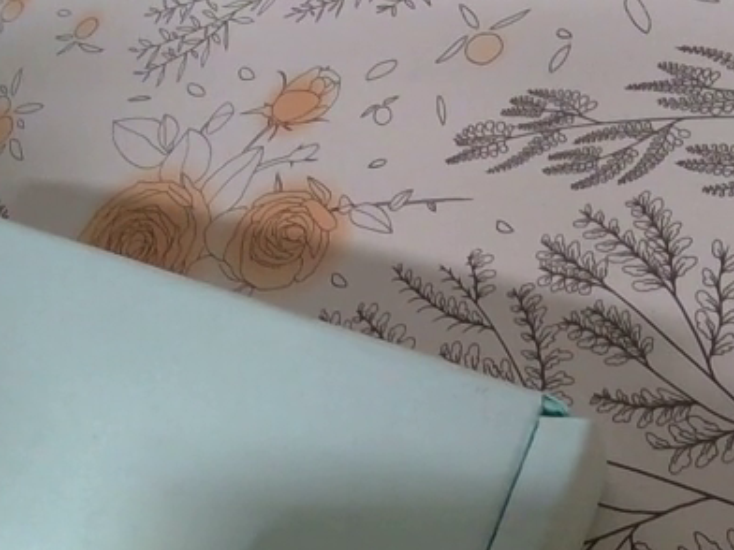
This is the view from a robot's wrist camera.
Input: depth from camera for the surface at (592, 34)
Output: It's about 16.5 cm away.
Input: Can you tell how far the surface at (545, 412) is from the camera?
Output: The depth is 9.3 cm.
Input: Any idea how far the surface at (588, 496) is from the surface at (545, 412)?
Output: I get 2.5 cm.
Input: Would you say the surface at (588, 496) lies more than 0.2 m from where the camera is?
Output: no
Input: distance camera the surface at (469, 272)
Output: The camera is 15.1 cm from the surface at (469, 272).
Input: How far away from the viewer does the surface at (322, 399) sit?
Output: I'd estimate 10.3 cm.
